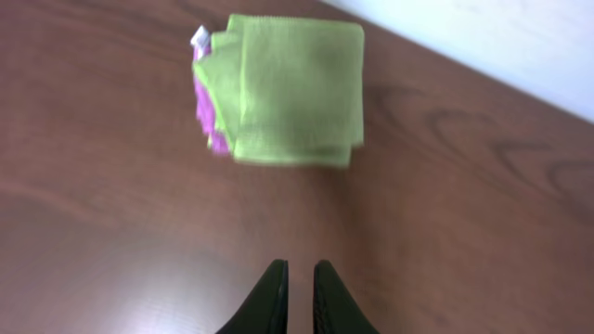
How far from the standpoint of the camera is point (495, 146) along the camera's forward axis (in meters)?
0.43

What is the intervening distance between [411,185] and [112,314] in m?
0.37

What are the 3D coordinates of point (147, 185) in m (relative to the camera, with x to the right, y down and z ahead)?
(-0.167, 0.019, 0.329)

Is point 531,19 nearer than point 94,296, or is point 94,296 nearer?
point 94,296

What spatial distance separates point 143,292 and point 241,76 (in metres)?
0.24

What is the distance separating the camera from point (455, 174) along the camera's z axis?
0.41 meters

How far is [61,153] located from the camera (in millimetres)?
317

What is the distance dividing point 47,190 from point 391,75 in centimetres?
42.7

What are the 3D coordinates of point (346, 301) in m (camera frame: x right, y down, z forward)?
(0.010, 0.030, 0.066)

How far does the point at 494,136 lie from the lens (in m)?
0.43

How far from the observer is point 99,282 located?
306mm

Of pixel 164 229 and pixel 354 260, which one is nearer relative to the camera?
pixel 164 229

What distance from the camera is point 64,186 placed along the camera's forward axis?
0.31 metres

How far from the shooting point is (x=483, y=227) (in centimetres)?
40.2

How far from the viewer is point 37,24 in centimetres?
33.3

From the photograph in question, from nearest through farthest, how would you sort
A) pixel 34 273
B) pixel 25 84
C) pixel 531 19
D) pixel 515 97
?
pixel 34 273 < pixel 25 84 < pixel 531 19 < pixel 515 97

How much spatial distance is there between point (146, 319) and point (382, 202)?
295mm
